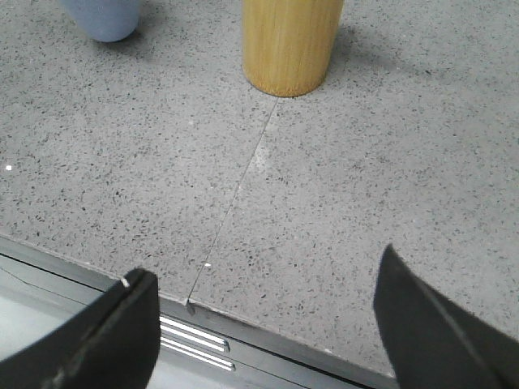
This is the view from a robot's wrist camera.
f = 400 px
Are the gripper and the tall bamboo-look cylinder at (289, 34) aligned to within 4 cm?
No.

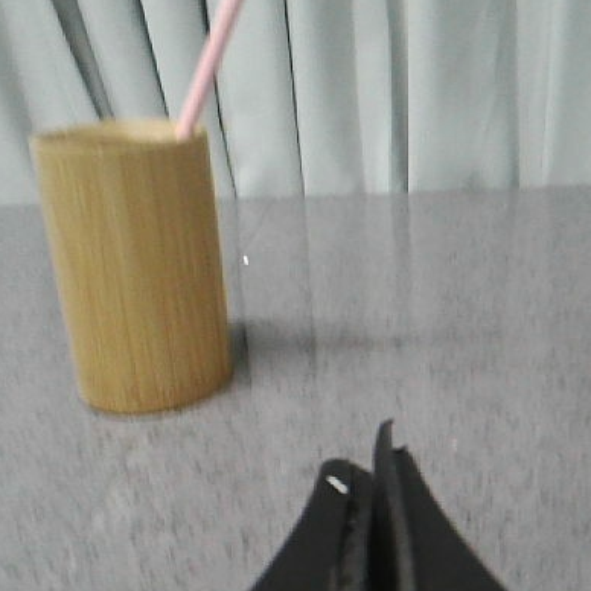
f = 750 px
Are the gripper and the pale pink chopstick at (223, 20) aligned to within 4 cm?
No.

